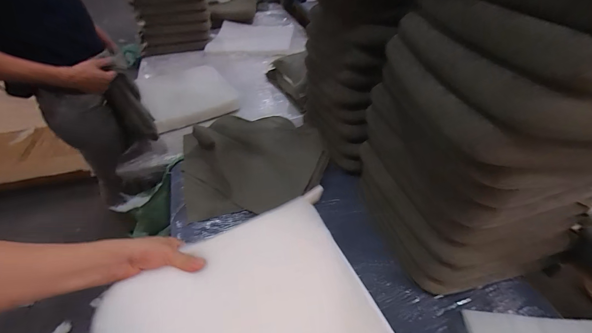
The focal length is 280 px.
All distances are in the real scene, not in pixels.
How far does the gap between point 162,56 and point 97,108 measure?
1050 mm

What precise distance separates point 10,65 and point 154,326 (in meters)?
0.706

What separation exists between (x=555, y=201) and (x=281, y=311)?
59.1 centimetres

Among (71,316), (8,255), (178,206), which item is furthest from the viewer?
(71,316)

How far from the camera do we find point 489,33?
1.356 feet

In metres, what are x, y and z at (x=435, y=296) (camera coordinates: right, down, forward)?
(0.350, 0.327, 0.716)

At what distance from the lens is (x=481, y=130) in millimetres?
426

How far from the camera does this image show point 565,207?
0.627 metres

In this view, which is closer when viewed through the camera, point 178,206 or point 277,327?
point 277,327

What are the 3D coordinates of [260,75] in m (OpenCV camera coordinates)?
(-0.208, -0.525, 1.645)

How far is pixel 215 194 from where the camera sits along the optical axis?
0.961 meters

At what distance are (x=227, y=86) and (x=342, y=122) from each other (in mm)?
779

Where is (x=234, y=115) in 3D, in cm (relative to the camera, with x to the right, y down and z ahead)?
(-27.7, -22.8, 128.6)

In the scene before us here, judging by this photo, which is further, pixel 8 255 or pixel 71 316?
pixel 71 316

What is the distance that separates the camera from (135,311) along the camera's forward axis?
1.427ft

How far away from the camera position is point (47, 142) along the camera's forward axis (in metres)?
1.908

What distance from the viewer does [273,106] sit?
1.412 m

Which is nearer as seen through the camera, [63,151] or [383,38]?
[383,38]

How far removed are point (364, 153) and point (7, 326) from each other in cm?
171.7

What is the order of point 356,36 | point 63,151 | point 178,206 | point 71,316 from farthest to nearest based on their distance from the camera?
point 63,151
point 71,316
point 178,206
point 356,36

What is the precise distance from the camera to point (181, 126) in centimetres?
125.8

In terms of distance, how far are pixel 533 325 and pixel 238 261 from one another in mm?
681

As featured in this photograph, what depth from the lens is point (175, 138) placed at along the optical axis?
4.026ft
